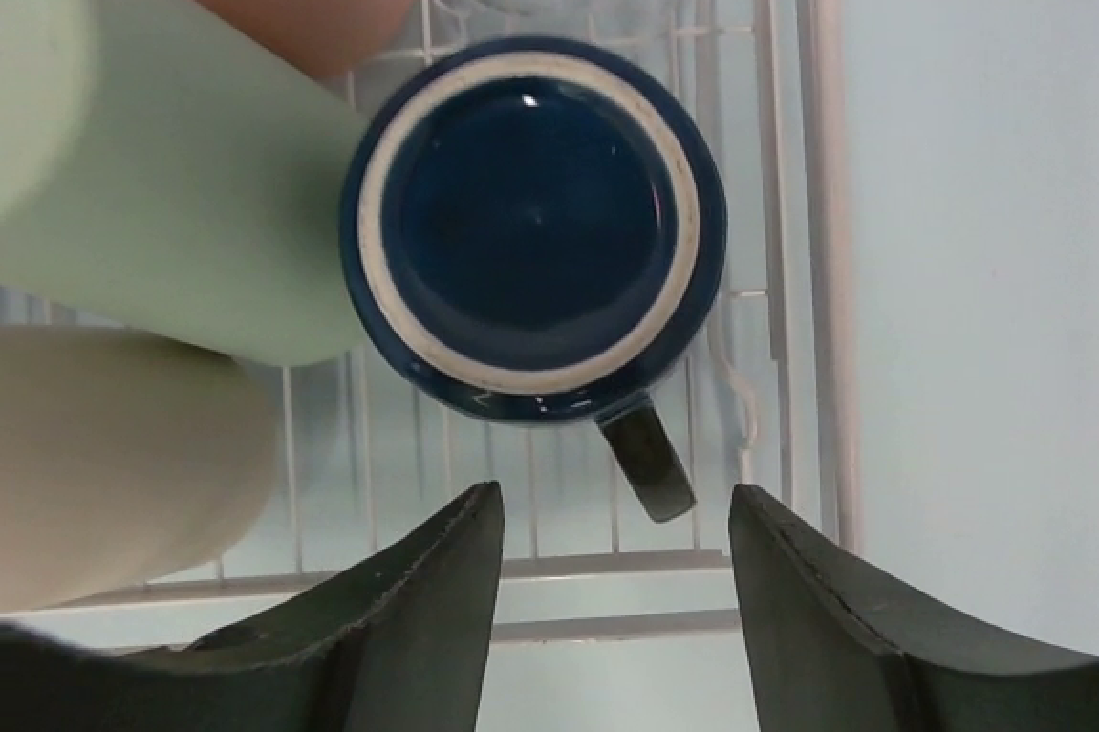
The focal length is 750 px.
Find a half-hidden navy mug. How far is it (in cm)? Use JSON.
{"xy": [532, 224], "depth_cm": 15.5}
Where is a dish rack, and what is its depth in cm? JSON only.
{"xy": [375, 457], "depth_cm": 28.3}
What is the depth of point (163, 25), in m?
0.128
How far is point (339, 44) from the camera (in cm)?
22.9
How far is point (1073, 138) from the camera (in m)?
0.270
